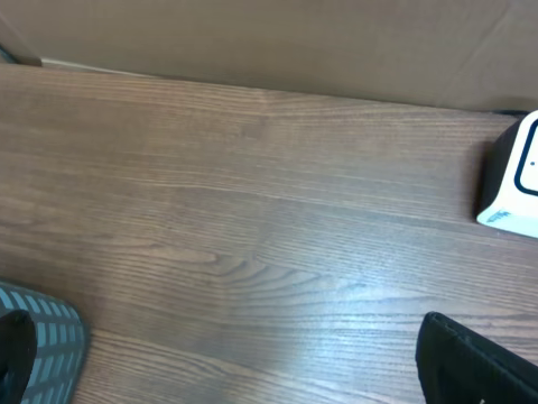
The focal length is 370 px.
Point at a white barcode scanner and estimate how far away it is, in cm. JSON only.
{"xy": [530, 175], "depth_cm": 38.8}
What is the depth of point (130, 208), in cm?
51.5
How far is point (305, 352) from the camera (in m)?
0.43
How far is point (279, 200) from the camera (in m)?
0.49
